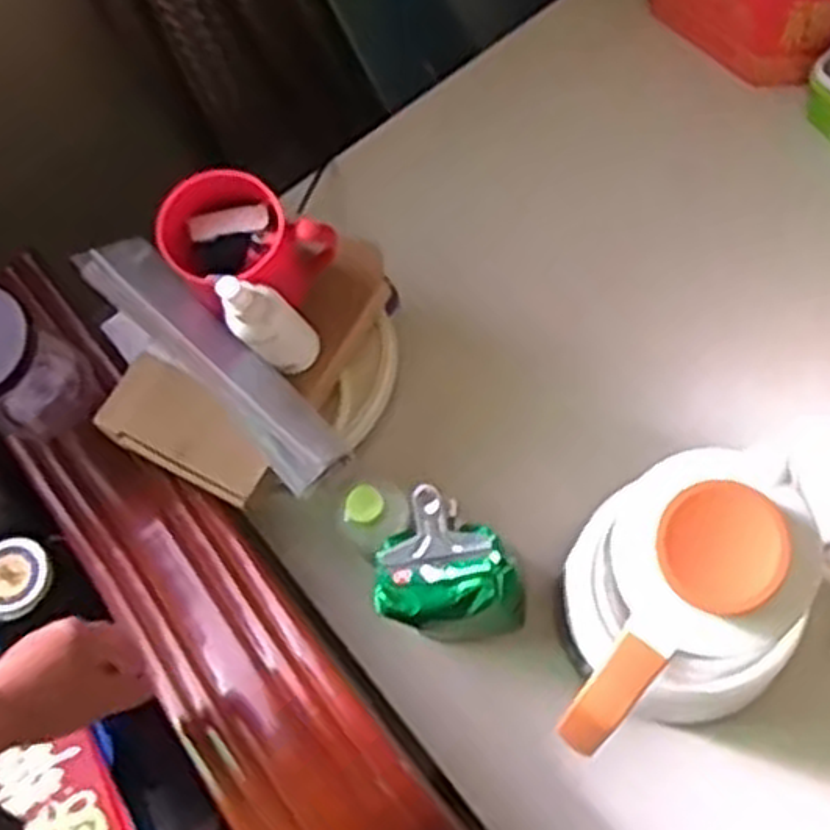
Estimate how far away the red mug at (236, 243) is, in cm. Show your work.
Opposite edges: (164, 198), (307, 294)
Actual size ≈ 11.9 cm
Apparent size = √((307 − 164)² + (294 − 198)²) = 172 px
Focal length ≈ 1050 px
Distance from the camera = focal length × actual size ÷ apparent size = 1050 × 11.9 ÷ 172 = 72.6 cm
